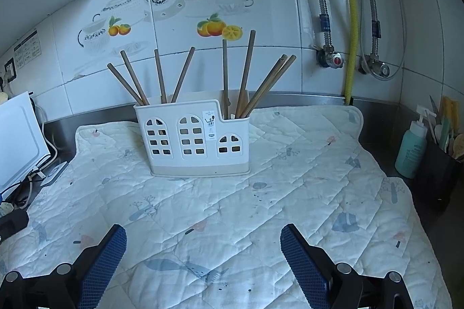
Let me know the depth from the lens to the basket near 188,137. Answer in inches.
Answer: 13.6 inches
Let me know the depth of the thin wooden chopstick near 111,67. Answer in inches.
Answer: 10.7 inches
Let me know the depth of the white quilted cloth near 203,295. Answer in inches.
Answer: 7.7 inches
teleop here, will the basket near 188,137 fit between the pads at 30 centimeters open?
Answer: Yes
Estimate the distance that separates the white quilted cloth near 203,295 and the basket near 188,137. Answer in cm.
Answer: 24.3 centimeters
